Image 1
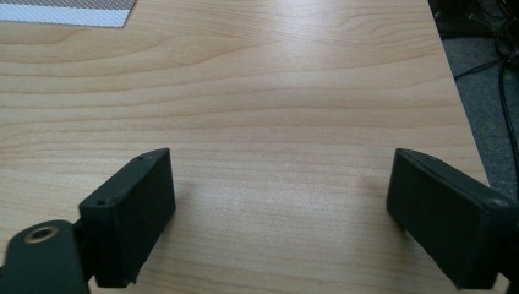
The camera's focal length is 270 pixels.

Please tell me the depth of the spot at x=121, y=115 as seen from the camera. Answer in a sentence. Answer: That's 121 mm.
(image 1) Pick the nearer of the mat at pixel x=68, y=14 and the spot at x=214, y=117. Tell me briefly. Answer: Should be the spot at x=214, y=117.
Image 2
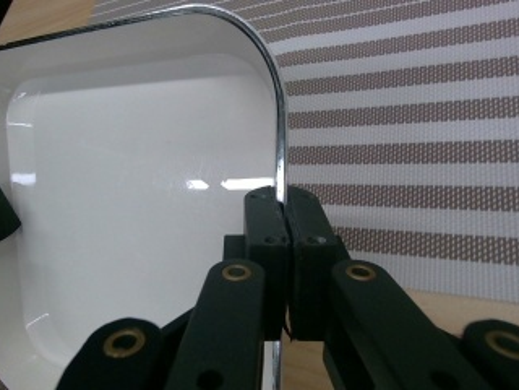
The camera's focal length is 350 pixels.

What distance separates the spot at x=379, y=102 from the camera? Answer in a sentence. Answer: Its depth is about 192 mm.
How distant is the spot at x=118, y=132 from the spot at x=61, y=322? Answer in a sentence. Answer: I'd say 89 mm.
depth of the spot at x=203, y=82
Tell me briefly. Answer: Depth: 122 mm.
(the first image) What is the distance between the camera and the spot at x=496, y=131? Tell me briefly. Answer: 942 mm.
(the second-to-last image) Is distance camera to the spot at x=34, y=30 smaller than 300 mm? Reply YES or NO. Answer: YES
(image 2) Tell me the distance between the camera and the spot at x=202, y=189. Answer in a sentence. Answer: The spot at x=202, y=189 sits about 122 mm away.
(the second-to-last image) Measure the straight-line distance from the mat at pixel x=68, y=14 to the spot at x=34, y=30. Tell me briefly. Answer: 20 mm or so.
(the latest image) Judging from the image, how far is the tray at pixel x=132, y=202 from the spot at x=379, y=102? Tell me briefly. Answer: About 138 mm apart.
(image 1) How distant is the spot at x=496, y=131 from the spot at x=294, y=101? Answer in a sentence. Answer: It comes to 1165 mm.
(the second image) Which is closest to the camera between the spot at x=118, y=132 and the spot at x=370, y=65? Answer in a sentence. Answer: That would be the spot at x=118, y=132.
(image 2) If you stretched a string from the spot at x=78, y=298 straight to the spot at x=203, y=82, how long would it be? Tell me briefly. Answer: Approximately 105 mm.
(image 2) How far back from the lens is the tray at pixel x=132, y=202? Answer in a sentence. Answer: It's about 138 mm away.
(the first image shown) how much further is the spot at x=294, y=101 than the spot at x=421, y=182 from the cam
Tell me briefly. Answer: By about 52 mm.
